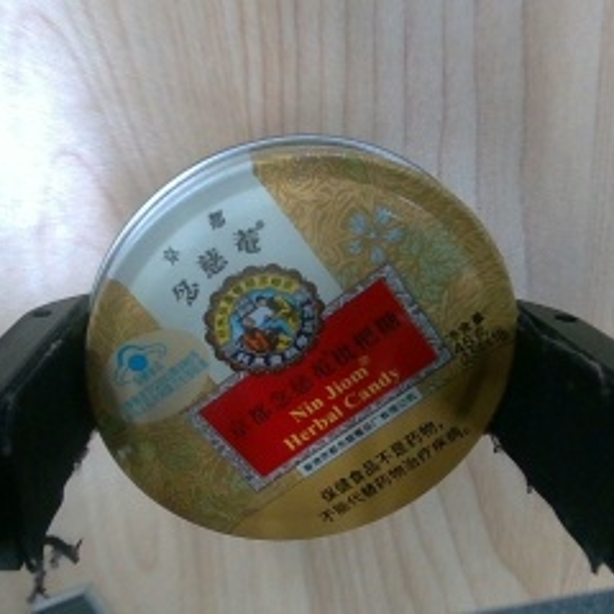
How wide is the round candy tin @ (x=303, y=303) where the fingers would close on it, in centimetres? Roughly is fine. About 7 cm.
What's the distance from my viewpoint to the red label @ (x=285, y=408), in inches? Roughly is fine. About 3 in.
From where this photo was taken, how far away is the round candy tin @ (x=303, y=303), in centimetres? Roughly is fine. About 8 cm.
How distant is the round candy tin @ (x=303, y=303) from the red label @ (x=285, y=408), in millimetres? About 18 mm.
